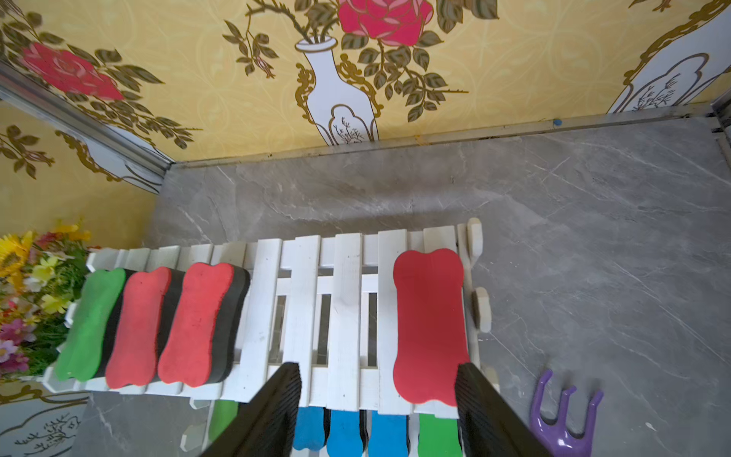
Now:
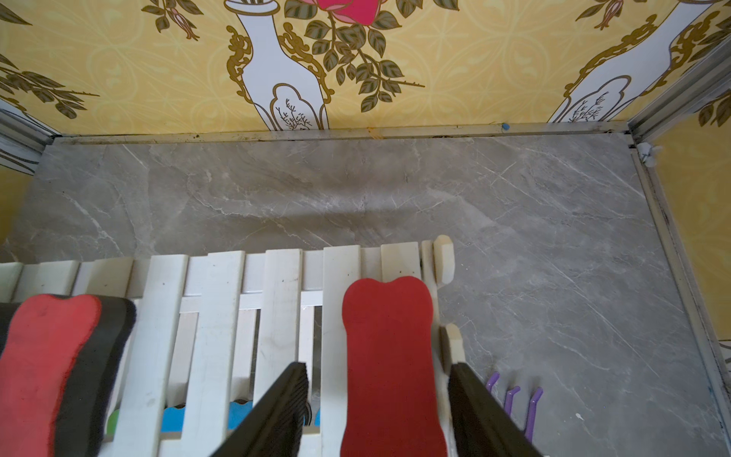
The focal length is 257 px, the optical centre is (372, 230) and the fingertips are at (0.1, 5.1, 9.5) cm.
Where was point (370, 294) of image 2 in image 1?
[414, 261]
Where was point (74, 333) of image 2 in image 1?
[219, 287]
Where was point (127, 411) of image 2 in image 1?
[248, 344]
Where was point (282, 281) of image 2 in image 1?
[348, 257]
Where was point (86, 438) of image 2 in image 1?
[225, 355]
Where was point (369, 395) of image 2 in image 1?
[414, 334]
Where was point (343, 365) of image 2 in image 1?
[395, 312]
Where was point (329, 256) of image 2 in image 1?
[382, 238]
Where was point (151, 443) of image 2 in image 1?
[263, 365]
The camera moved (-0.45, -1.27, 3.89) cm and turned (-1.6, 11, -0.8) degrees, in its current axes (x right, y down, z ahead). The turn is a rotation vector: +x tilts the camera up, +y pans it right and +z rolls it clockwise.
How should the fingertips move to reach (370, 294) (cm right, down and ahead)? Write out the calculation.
Same point in image 1: (414, 261)
Lens distortion: small
Corrected for the turn = (414, 261) rotated by (1.6, -11, 0.8) degrees = (364, 254)
Disparity in y = 254 − 294 = -40 px
Pixels from centre = 254 − 230 = 24 px
Depth = (focal length × move down − pixels from centre × move ahead) / disparity = (257 × (-1.27) − 24 × 3.89) / (-40) = (-326.39 − 93.36) / (-40) = -419.75 / (-40) = 10.5 cm
Right of the camera ≈ -0.1 cm
Down from the camera ≈ 2.4 cm
From the fingertips = (right, down, depth) − fingertips = (-0.1, 2.4, 10.5) − (0.1, 5.1, 9.5) = (-0.2, -2.7, 1.0) cm
Between the fingers? no
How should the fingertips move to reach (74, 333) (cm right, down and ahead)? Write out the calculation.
Same point in image 1: (219, 287)
Lens distortion: small
Corrected for the turn = (219, 287) rotated by (1.6, -11, 0.8) degrees = (143, 285)
Disparity in x = 143 − 74 = 69 px
Pixels from centre = 143 − 372 = -229 px
Depth = (focal length × move right − pixels from centre × move ahead) / disparity = (257 × (-0.45) − (-229) × 3.89) / 69 = (-115.65 − (-890.81)) / 69 = 775.16 / 69 = 11.2 cm
Right of the camera ≈ -13.0 cm
Down from the camera ≈ 4.2 cm
From the fingertips = (right, down, depth) − fingertips = (-13.0, 4.2, 11.2) − (0.1, 5.1, 9.5) = (-13.1, -0.9, 1.7) cm
Between the fingers? no
